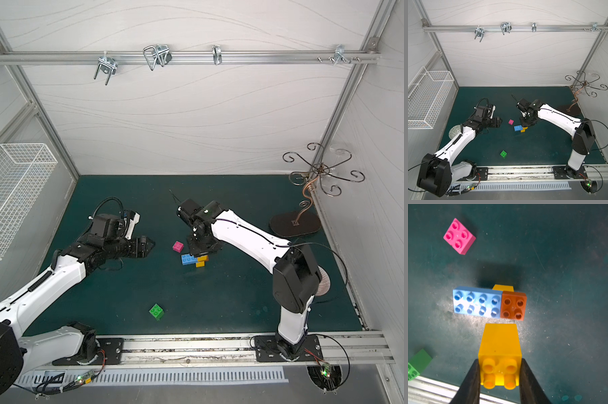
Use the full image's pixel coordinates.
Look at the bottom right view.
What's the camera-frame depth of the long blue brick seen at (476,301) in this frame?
14.2 cm.
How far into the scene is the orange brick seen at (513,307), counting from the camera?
14.8 cm.
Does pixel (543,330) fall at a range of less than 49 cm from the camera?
Yes.
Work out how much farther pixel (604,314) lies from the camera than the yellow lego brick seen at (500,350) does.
13.5 cm.
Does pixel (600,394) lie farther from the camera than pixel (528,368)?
Yes.
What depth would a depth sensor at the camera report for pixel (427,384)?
26.6 cm.
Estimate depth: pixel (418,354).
22.3 cm.
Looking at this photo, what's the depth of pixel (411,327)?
22.0 cm.
